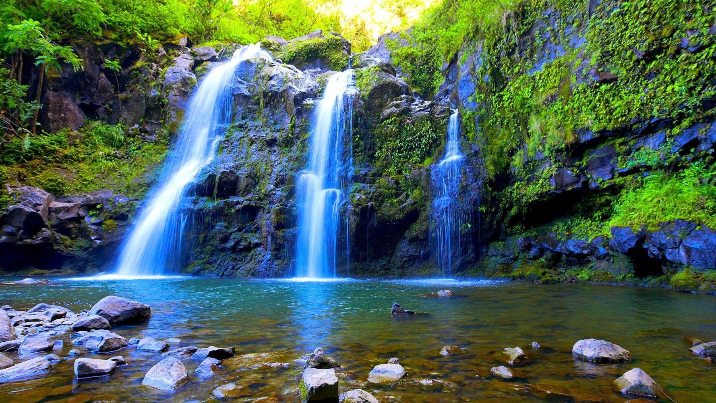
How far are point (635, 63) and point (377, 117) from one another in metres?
9.82

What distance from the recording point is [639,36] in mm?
10941

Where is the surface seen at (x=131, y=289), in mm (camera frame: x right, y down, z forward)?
(-6185, 2409, 9705)

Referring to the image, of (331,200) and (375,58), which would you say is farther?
(375,58)

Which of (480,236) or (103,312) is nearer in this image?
(103,312)

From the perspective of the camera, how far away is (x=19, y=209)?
13.3 m

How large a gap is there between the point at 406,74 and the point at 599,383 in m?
23.5

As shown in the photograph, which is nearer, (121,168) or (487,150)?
(487,150)

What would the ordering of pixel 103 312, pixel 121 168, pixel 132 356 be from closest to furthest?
pixel 132 356
pixel 103 312
pixel 121 168

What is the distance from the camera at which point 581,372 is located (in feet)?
10.1

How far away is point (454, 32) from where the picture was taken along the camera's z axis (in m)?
18.7

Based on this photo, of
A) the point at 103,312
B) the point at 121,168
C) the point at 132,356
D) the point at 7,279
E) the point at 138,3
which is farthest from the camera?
the point at 138,3

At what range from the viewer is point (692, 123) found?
9531 millimetres

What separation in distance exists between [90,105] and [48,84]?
1.93m

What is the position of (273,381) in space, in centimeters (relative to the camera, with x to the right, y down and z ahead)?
(-71, 151, 298)

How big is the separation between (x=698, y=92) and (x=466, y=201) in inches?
285

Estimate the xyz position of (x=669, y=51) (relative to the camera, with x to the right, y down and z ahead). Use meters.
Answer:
(9.11, -4.38, 10.20)

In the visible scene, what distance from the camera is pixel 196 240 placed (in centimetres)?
1519

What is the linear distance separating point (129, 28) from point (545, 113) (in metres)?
23.8

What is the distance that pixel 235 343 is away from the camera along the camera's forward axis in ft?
13.8

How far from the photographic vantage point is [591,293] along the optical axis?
852cm

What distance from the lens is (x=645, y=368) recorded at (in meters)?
3.16

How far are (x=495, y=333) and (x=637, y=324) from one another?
223 cm
